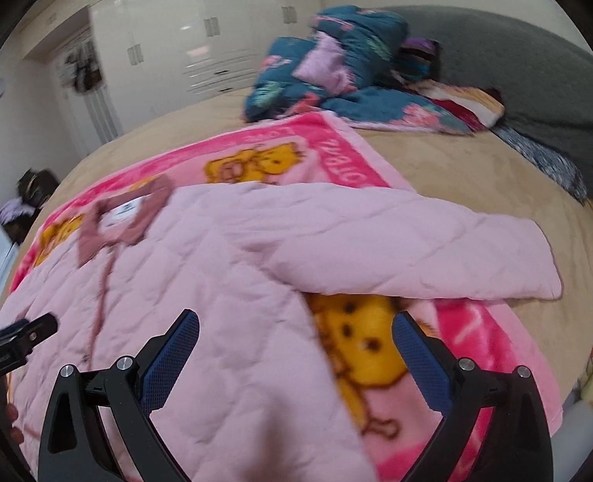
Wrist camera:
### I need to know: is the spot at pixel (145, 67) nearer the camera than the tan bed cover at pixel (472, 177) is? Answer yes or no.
no

